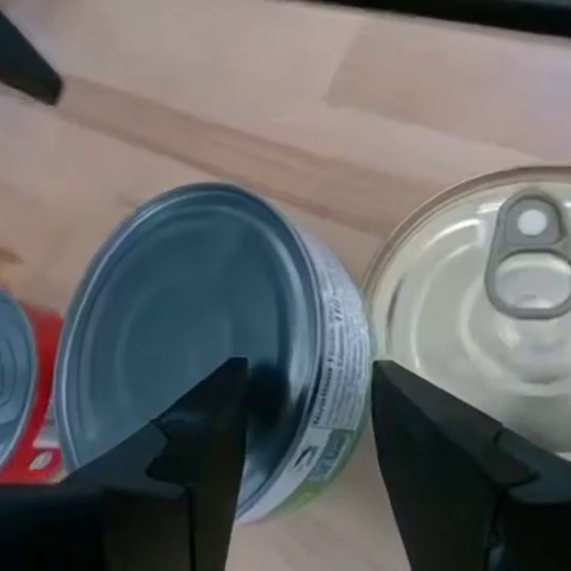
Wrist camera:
Question: Is a leftward sweep from the image centre the one that risks meeting the pull-tab tin at column 549, row 310?
Answer: no

Question: Is the pull-tab tin at column 549, row 310 most distant from the left or right edge of the photo?
Answer: left

